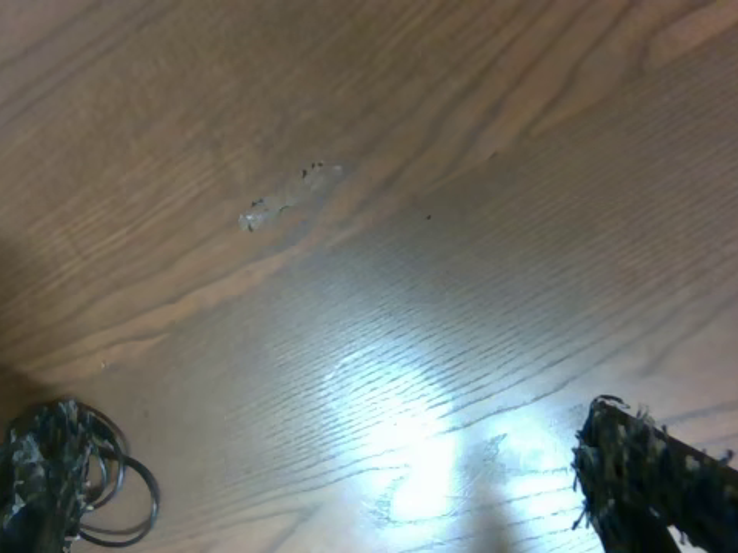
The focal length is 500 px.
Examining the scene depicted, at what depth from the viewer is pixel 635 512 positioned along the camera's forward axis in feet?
0.254

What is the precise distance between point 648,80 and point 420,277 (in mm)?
176

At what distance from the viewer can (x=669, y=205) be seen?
1.062 feet

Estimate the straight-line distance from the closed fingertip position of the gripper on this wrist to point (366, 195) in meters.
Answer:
0.257

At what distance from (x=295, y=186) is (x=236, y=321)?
11.2 centimetres

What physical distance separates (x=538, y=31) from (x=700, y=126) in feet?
0.360

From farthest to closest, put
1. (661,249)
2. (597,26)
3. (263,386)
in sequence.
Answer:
1. (263,386)
2. (661,249)
3. (597,26)

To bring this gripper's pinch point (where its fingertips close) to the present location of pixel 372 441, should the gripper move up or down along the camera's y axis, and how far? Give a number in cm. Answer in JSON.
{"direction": "down", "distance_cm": 9.2}

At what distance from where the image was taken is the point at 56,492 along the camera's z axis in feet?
0.269

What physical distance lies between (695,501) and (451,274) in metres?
0.278

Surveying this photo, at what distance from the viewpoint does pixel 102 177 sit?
1.134 ft

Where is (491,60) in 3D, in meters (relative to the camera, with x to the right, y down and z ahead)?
(0.073, -0.130, 0.308)

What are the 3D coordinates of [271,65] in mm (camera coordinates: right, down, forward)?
(-64, -137, 317)

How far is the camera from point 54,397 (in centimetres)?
40.0

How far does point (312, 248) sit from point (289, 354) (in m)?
0.084

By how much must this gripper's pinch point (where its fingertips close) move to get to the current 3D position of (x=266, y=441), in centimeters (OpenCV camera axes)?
(-7.2, 9.8, 29.8)

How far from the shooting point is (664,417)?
361mm

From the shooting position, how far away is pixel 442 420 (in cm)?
37.5

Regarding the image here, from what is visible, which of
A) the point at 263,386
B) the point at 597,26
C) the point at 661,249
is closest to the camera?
the point at 597,26

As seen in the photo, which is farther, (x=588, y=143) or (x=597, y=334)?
(x=597, y=334)

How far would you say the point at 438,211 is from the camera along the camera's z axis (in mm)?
335

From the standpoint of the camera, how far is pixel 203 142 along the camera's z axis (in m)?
0.334

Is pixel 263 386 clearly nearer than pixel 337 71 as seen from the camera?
No

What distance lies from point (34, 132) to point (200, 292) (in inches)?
6.64

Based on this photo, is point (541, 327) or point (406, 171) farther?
point (541, 327)

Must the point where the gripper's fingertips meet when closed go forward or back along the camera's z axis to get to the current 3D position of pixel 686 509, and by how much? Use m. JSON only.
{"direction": "back", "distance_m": 0.025}

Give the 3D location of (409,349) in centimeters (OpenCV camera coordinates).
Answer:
(2.8, 5.2, 36.2)
